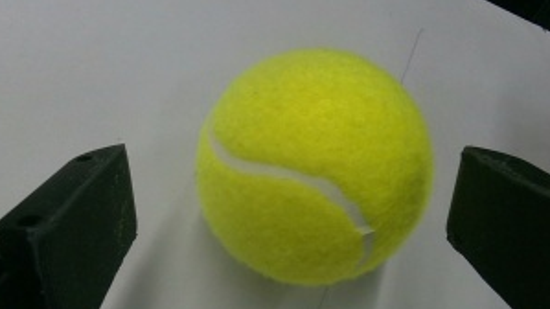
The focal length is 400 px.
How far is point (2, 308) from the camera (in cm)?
6.7
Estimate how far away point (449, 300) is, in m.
0.150
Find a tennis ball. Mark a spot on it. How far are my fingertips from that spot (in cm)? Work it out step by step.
Where the fingertips would meet: at (283, 185), depth ~ 10.8 cm
Tennis ball: at (315, 166), depth ~ 8.7 cm
Forward = object depth - fingertip depth = 8.7 - 10.8 = -2.1 cm
Right of the fingertips ~ 0.6 cm
Down from the fingertips ~ -0.3 cm
Straight-line distance = sqrt(forward**2 + right**2 + down**2) = sqrt((-2.1)**2 + 0.6**2 + (-0.3)**2) = 2.2 cm
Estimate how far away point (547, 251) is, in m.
0.063
